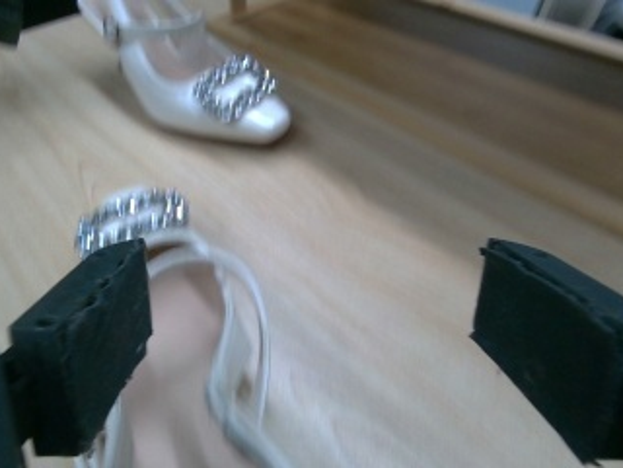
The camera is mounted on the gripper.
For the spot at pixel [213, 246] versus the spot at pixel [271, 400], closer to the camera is the spot at pixel [271, 400].
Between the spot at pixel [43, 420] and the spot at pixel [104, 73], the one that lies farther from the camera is the spot at pixel [104, 73].
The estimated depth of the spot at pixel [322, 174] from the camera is 29.6 centimetres.
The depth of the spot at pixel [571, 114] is 35.0 centimetres.
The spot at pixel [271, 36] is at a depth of 43.5 centimetres.
